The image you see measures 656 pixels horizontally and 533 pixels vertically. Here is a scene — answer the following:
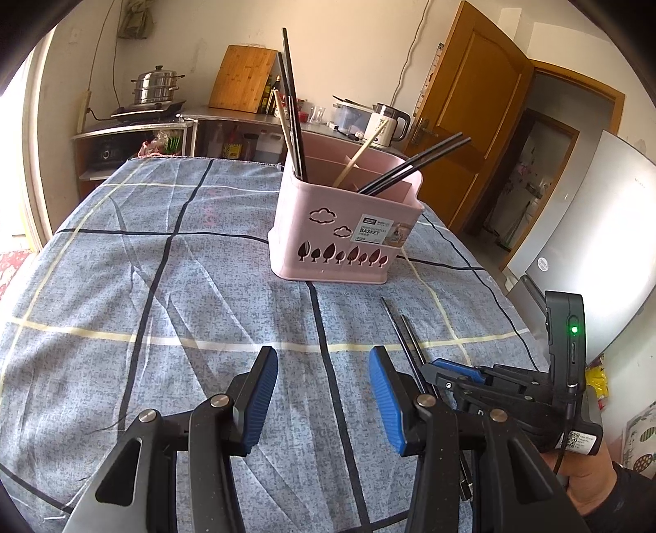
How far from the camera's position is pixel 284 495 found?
12.0cm

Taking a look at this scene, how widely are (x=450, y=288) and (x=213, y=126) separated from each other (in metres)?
1.461

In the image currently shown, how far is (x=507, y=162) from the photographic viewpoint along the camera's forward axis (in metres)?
2.259

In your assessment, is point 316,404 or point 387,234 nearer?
point 316,404

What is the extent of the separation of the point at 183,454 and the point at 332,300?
0.199 metres

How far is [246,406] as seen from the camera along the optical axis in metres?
0.076

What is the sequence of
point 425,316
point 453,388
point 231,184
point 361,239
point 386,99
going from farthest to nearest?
point 386,99 > point 231,184 > point 425,316 > point 361,239 > point 453,388

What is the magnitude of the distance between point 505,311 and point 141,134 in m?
1.602

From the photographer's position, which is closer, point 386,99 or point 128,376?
point 128,376

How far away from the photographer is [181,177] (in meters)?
0.377

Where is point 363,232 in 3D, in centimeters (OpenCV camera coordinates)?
(3.9, -5.6, 25.4)

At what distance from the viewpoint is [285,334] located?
214mm

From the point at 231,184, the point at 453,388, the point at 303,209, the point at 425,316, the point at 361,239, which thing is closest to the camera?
the point at 453,388

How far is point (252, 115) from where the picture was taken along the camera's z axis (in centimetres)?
106.4

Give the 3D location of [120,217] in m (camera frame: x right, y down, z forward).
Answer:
(-0.283, -0.097, 0.253)

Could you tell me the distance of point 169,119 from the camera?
0.819 metres

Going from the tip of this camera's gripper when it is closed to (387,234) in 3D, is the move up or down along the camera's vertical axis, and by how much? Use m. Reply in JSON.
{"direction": "up", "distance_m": 0.091}

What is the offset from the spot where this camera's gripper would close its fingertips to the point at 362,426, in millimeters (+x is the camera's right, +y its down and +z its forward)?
(29, 74, 43)

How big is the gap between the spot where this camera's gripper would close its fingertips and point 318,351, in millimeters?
86

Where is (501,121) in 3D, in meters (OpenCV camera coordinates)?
(1.220, -1.142, 1.134)

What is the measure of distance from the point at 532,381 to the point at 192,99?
1.803 metres

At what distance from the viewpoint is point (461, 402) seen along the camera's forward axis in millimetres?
153

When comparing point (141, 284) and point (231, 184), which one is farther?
point (231, 184)

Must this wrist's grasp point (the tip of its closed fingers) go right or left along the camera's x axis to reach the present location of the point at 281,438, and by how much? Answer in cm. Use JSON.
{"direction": "left", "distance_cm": 3.0}

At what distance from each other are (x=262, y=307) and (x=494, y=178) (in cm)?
335.9

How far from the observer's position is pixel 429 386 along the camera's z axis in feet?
0.704

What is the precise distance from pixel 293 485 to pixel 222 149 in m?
1.569
